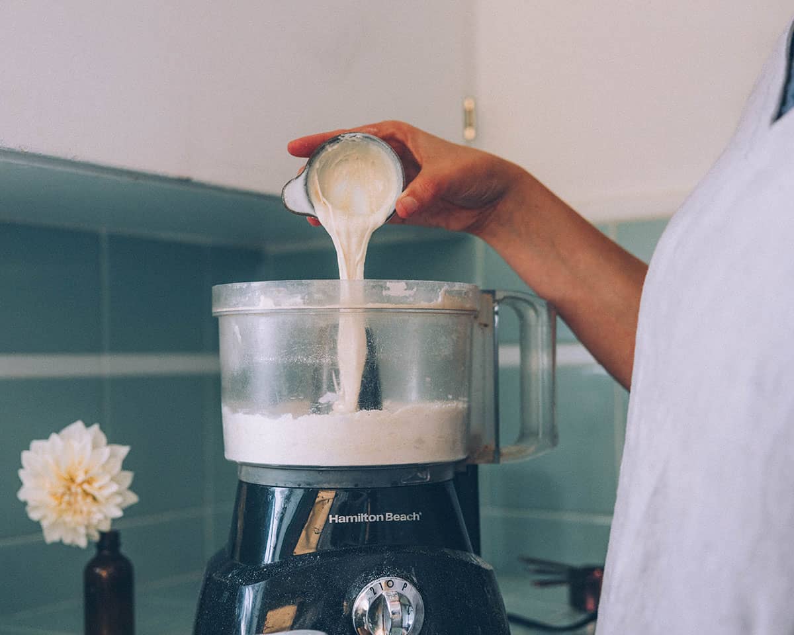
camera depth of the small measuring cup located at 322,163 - 104.1 cm.
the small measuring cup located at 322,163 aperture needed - 7.0 cm.
